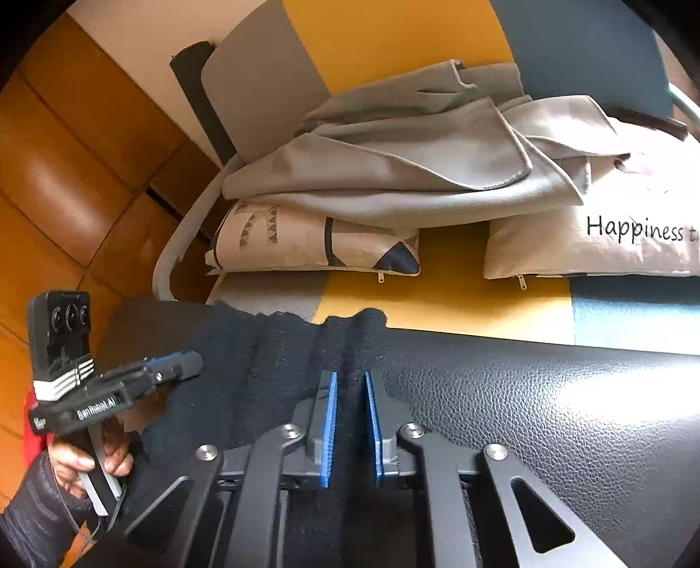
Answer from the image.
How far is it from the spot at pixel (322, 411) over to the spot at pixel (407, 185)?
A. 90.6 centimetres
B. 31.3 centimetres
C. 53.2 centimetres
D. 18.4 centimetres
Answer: B
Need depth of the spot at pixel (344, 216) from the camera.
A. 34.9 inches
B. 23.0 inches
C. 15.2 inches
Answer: C
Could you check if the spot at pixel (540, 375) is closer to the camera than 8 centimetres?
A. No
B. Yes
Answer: A
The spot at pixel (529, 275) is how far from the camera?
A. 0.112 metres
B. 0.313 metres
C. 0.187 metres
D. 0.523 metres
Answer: B
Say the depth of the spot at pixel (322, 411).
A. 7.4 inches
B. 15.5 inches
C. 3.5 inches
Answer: C
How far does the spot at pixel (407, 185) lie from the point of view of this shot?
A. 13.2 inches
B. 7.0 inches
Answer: A
